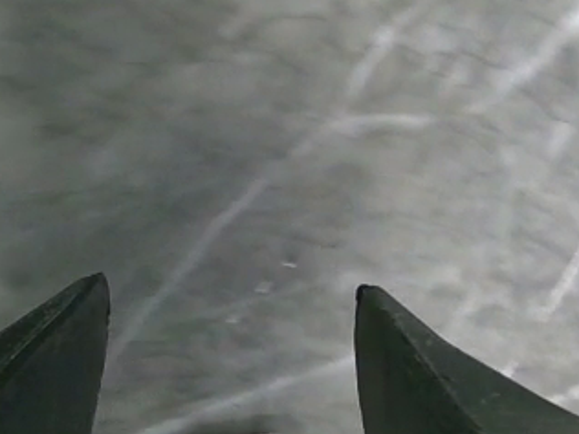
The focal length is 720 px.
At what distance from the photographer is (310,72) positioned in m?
0.163

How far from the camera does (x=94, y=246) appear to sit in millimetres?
156

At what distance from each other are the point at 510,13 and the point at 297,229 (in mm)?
77

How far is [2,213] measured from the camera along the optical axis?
0.144m

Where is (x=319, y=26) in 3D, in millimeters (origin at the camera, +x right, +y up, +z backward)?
(7, 43, -160)

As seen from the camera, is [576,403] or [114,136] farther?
[576,403]

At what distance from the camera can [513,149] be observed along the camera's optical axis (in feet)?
0.663

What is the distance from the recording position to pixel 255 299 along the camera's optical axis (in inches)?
7.14

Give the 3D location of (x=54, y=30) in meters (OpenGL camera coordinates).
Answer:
(-0.045, 0.036, -0.135)

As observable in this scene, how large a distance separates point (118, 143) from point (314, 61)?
48mm

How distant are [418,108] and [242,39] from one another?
52mm

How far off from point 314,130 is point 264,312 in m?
0.048

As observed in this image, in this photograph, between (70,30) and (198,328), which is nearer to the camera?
(70,30)

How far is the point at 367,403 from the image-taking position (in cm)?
13.5

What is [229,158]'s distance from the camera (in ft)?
0.534

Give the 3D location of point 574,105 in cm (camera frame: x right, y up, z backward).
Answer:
(8.1, 3.2, -20.6)

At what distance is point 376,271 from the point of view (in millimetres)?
196

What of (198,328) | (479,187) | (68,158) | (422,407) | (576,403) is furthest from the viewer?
(576,403)

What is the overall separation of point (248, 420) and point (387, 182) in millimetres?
75

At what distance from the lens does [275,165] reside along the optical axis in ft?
0.554

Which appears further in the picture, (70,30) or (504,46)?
(504,46)

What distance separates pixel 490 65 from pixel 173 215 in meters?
0.091

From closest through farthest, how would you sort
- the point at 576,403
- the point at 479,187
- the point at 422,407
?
the point at 422,407 < the point at 479,187 < the point at 576,403
